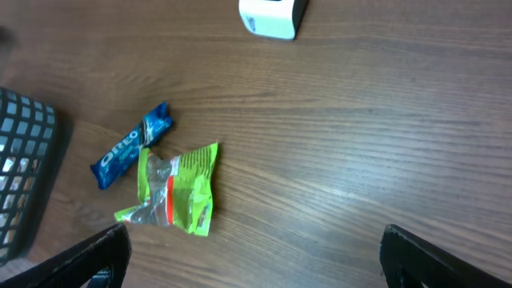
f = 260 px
(1) Which side edge of the frame is the green packet at (x=174, y=187) closest to: right or left?
Solution: left
(2) Does the blue Oreo packet at (x=114, y=163) appear somewhere other than left of the photo's centre?
Solution: no
